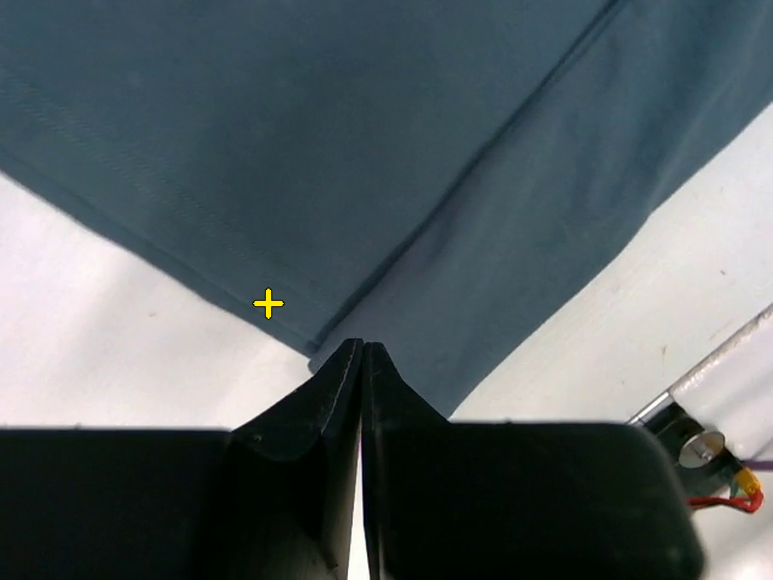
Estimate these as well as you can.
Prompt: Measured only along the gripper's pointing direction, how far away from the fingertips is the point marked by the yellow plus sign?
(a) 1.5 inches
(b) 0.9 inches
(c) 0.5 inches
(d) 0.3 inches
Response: a

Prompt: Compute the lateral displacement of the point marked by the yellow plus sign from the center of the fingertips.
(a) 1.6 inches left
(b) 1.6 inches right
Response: a

